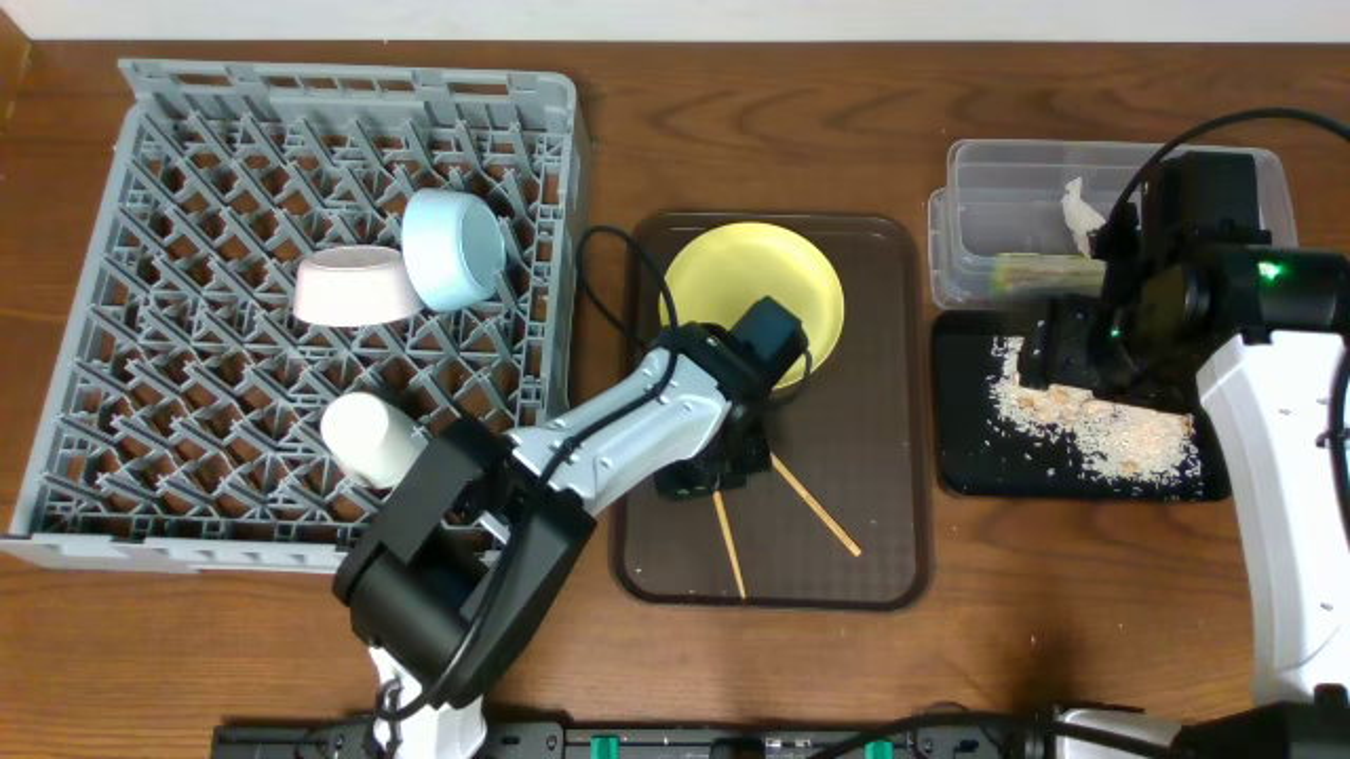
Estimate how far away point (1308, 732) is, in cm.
38.8
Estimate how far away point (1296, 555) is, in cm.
43.0
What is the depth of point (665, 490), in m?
0.806
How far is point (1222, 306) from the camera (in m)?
0.484
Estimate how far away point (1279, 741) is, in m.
0.394
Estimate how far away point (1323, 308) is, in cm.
47.7
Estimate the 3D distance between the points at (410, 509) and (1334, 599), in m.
0.423
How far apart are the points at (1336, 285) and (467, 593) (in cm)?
46.3
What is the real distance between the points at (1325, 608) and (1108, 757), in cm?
23.5
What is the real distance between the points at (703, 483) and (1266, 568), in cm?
43.6
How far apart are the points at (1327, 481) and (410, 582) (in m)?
0.435
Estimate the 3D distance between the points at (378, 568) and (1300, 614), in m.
0.427
